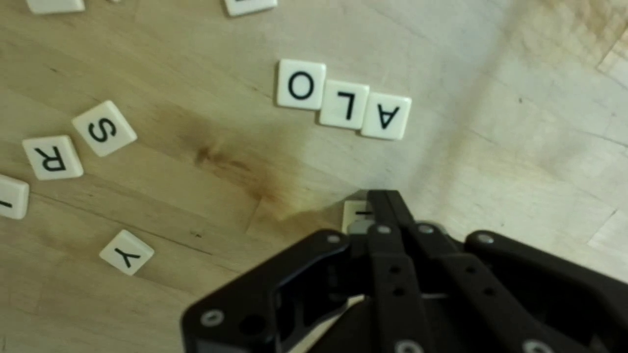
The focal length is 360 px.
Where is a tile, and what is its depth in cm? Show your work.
Location: (105, 130)
Edges: (87, 142), (123, 116)
Apparent size = √((123 - 87)² + (142 - 116)²) = 44 px
Real size ≈ 1.9 cm
Distance from the camera = focal length × real size / apparent size = 360 × 1.9 / 44 = 15.5 cm
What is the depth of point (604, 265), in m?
0.197
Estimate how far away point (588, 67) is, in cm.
15.4
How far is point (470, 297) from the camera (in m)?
0.086
